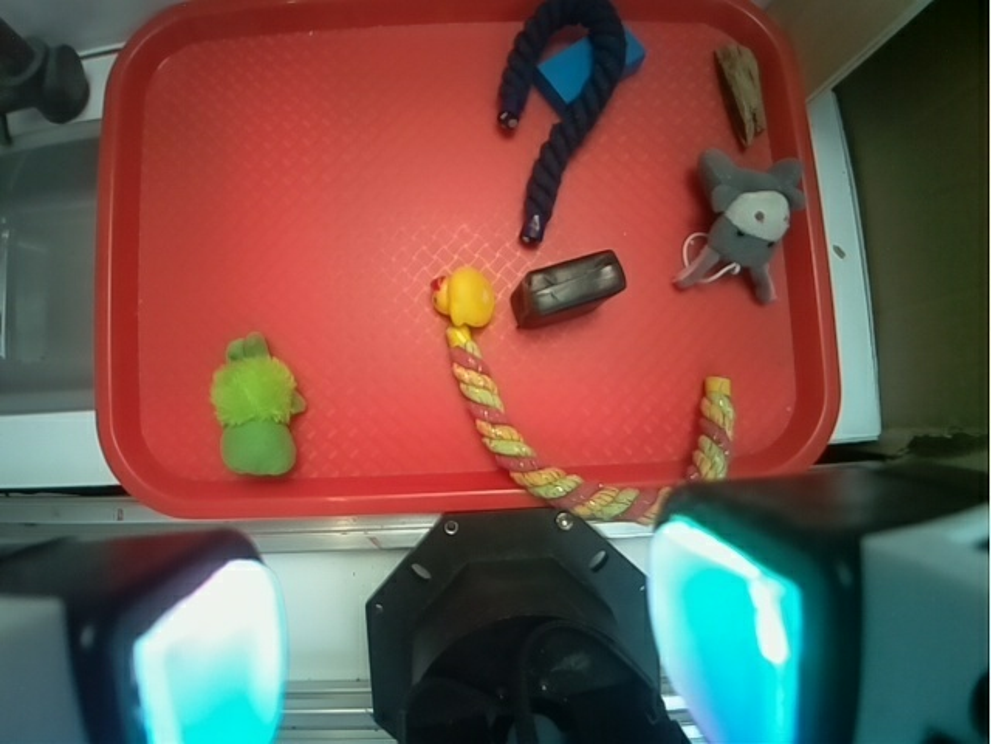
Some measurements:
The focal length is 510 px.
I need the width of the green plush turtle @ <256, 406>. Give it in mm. Around 45 mm across.
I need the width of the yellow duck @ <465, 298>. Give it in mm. Around 34 mm across.
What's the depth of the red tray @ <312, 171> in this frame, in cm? It's 29.4 cm away.
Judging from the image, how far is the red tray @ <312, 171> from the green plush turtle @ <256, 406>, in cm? Straight line: 14.1 cm.
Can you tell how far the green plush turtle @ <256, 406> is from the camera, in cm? Depth: 25.5 cm.
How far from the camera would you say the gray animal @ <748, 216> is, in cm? Its depth is about 26.0 cm.
